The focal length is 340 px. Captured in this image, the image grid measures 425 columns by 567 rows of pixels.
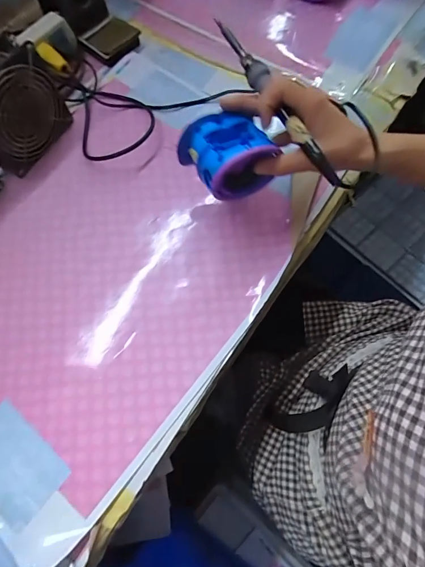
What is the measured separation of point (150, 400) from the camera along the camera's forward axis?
0.361 metres

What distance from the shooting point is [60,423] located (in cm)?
35.8

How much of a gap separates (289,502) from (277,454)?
62mm

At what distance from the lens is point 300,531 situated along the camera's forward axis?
422 millimetres

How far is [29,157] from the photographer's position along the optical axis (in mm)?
460

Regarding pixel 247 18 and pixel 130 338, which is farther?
pixel 247 18

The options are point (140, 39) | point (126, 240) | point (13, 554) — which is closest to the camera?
point (13, 554)

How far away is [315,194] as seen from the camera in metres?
0.434

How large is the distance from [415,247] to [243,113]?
2.471 feet

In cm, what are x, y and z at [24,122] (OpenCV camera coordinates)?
(-23.8, -20.3, 43.2)

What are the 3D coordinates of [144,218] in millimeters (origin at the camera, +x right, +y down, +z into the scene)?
(-88, -85, 442)

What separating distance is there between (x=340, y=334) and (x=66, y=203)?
0.441 meters

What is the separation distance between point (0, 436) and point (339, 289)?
907 millimetres

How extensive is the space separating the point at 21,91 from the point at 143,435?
42.1 centimetres

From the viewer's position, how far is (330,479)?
1.213 ft

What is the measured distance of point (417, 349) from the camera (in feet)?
0.856

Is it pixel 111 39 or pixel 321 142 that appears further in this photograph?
pixel 111 39

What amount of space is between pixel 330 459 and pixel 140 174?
16.36 inches

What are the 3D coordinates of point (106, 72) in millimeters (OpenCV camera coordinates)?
(-164, -328, 530)

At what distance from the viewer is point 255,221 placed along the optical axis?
1.412 ft

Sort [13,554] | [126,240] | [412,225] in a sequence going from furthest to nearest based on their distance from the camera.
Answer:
[412,225] → [126,240] → [13,554]

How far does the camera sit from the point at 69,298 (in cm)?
40.4

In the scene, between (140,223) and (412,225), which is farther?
(412,225)
